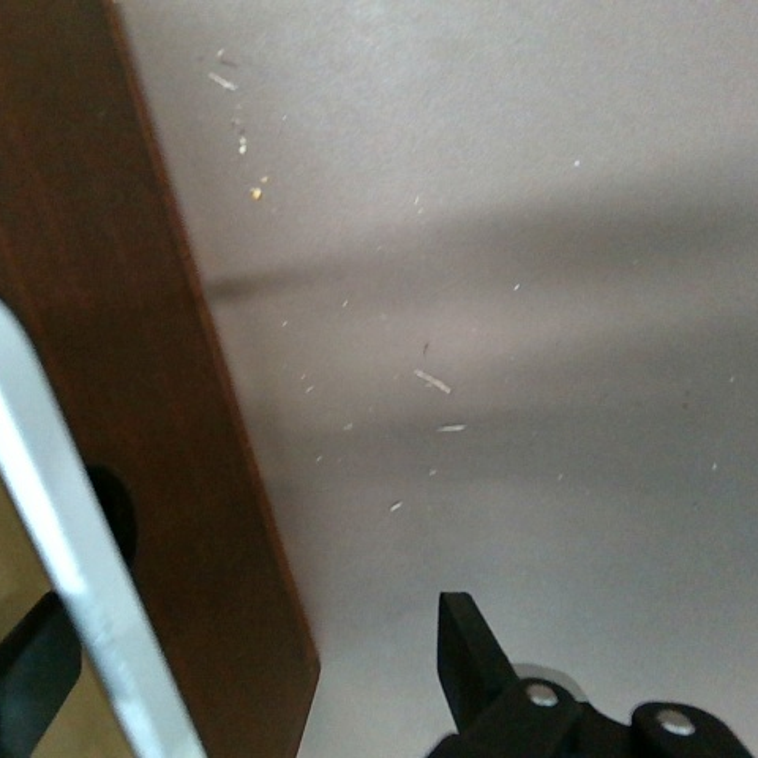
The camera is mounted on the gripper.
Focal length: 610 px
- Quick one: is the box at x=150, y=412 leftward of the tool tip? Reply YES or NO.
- YES
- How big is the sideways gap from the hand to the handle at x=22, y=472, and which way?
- Around 0.041m to the left.
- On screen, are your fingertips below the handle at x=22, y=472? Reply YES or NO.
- YES.
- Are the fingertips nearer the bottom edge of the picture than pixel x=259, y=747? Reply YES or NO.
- NO.
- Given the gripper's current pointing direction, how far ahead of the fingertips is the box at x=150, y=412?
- Around 0.055m to go.
